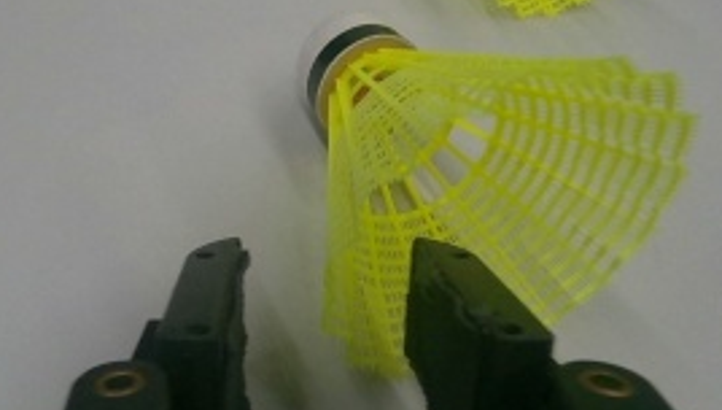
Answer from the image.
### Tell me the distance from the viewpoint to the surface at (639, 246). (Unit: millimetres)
151

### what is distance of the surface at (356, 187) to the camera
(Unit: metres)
0.092

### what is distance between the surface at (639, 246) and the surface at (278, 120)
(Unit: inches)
3.7

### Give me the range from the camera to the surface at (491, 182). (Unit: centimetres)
13.3

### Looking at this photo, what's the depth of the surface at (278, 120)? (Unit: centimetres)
14.8

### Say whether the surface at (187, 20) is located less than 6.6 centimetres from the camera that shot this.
No.

